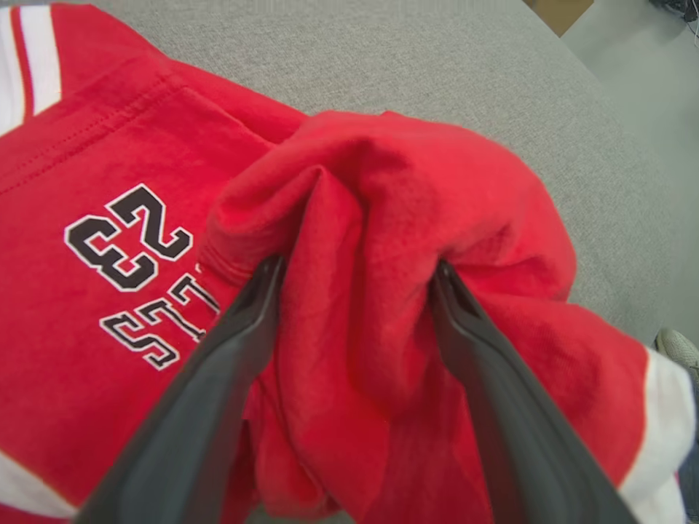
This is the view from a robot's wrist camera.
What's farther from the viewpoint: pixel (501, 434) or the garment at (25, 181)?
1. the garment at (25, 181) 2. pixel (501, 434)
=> 1
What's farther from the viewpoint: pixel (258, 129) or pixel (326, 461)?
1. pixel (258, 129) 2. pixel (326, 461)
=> 1
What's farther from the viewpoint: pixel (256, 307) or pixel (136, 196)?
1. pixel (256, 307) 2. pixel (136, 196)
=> 2
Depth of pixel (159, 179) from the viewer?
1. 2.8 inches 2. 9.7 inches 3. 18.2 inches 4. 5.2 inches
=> 4
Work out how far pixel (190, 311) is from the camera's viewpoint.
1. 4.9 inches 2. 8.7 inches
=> 1
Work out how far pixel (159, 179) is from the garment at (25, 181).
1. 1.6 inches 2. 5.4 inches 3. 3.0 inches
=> 1
